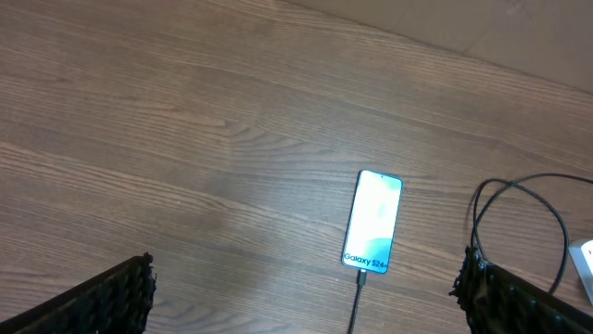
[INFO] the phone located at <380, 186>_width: 0.075 m.
